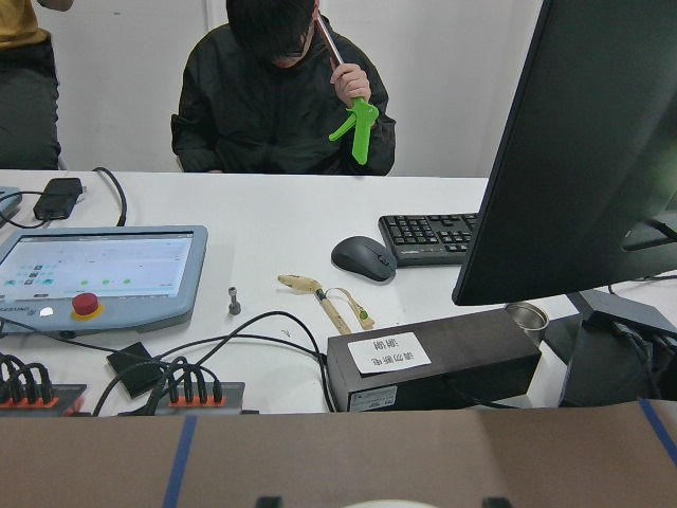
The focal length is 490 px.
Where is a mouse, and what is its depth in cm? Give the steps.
Location: (361, 254)
Edges: (335, 245), (396, 267)
Span in pixels = sqrt((396 - 335)^2 + (267 - 245)^2) = 65 px
Physical span ≈ 10.2 cm
Distance = focal length * physical span / span in pixels = 490 * 10.2 / 65 = 76.9 cm
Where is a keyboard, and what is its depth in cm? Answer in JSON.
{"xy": [421, 240], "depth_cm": 81.5}
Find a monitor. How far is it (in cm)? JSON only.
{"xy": [579, 206], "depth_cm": 44.7}
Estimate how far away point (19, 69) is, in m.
1.227
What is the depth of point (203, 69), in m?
1.244
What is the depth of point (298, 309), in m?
0.686
